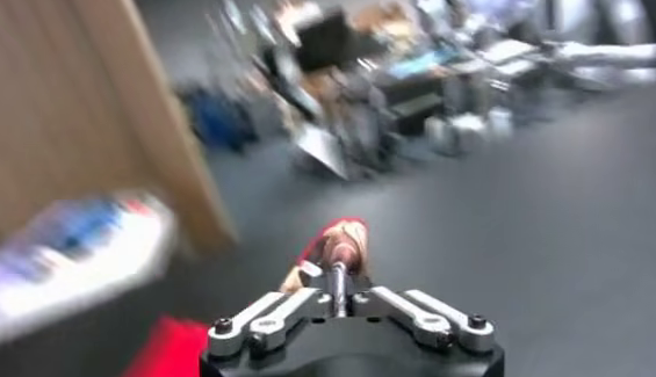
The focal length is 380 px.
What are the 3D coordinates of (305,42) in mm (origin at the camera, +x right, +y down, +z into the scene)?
(-129, -848, 2216)

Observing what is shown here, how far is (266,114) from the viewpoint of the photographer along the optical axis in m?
6.251

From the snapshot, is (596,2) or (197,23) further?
(197,23)

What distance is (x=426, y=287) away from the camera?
37.0cm

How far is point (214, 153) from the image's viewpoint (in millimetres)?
6687

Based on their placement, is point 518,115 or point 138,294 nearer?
point 138,294

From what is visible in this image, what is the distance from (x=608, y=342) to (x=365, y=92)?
215.8cm

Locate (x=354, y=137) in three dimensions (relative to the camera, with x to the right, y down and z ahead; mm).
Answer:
(170, -326, 2452)

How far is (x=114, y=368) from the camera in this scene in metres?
0.398

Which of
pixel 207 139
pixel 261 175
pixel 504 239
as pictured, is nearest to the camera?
pixel 504 239

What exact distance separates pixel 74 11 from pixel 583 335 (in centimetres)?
147.5

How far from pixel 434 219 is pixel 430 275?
119 millimetres

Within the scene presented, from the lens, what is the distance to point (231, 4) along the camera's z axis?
276.57 inches

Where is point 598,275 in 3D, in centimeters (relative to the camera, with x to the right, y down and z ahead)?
(22.6, 7.3, 31.8)

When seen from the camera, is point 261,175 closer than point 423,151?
No

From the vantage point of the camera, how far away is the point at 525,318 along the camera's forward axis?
0.983 ft

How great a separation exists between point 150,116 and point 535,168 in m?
0.965

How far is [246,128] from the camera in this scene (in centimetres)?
642.9

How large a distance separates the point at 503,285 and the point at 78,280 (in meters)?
0.703

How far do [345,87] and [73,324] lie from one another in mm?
2309

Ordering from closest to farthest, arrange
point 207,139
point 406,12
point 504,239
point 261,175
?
1. point 504,239
2. point 261,175
3. point 406,12
4. point 207,139

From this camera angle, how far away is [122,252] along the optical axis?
0.750 meters

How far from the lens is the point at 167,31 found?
277.06 inches
